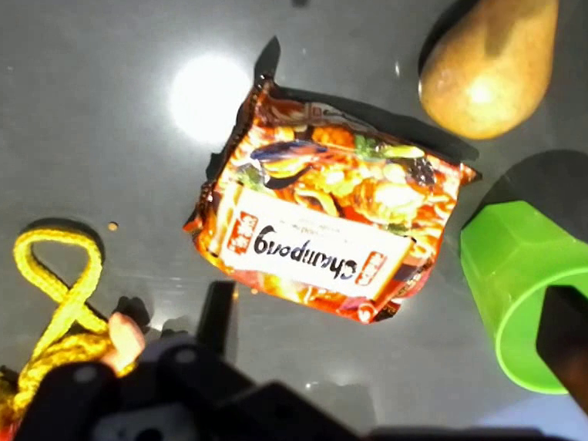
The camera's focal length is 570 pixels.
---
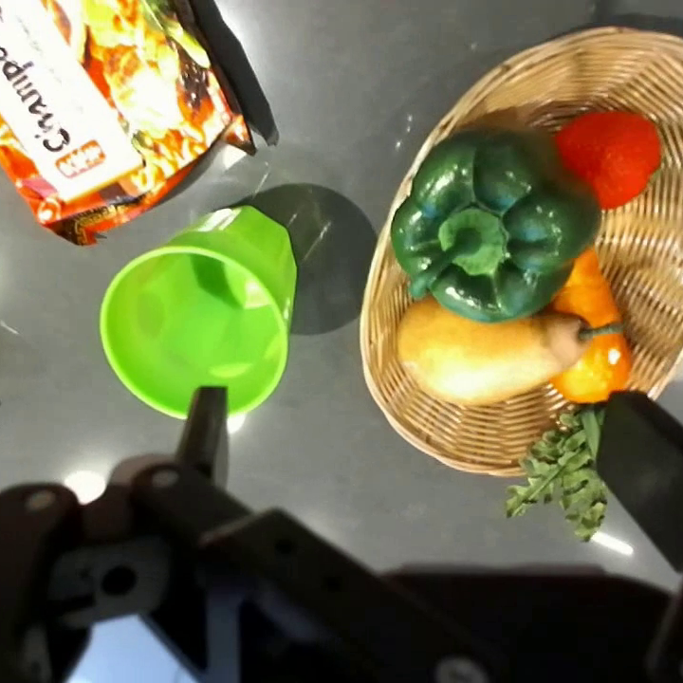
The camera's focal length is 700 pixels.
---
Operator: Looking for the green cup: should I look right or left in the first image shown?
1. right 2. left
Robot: 1
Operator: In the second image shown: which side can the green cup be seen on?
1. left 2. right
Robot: 1
